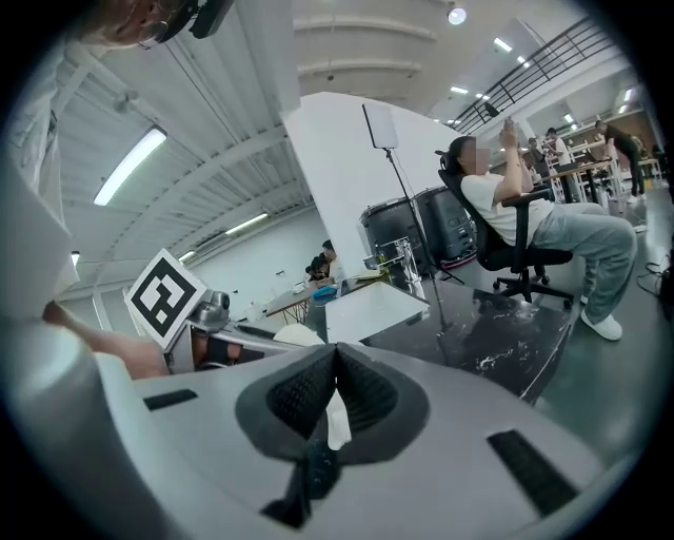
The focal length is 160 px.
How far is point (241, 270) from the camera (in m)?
3.81
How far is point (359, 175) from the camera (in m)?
1.69
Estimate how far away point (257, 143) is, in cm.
163.8
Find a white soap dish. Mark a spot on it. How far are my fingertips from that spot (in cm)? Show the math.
Where the fingertips would meet: at (326, 342), depth ≈ 10.7 cm
White soap dish: at (299, 335), depth ≈ 17.4 cm
Forward = object depth − fingertip depth = 17.4 − 10.7 = 6.7 cm
Right of the fingertips ≈ -3.6 cm
Down from the fingertips ≈ 2.6 cm
Straight-line distance = √(forward² + right² + down²) = √(6.7² + (-3.6)² + 2.6²) = 8.0 cm
